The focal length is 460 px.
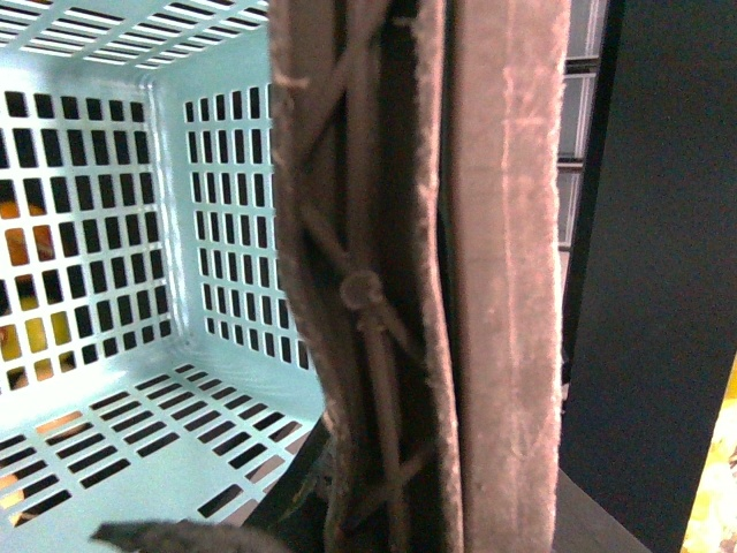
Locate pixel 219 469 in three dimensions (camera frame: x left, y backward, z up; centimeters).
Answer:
(8.3, -25.7, -10.5)

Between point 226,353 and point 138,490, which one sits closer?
point 138,490

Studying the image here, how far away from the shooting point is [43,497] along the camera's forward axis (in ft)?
0.77

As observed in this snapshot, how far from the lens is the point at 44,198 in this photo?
0.897ft

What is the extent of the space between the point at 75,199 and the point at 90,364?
111 millimetres

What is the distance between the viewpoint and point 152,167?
1.038 feet

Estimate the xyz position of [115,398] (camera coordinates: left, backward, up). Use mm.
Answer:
(174, -314, -79)

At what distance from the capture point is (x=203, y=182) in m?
0.32

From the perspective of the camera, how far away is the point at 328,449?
8.3cm

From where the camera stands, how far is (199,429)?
0.942 ft

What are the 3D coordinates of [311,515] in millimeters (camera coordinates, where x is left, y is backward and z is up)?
(9, -75, -38)

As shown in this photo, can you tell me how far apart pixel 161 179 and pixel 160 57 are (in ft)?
0.27

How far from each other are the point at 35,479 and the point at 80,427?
0.04 m

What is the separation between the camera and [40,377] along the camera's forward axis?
0.948ft

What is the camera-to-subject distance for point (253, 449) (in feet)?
0.89

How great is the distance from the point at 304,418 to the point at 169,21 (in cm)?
23.4

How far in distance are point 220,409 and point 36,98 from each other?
21.6 cm

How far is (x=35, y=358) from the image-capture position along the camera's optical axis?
0.936 feet

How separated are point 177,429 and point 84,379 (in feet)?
0.26
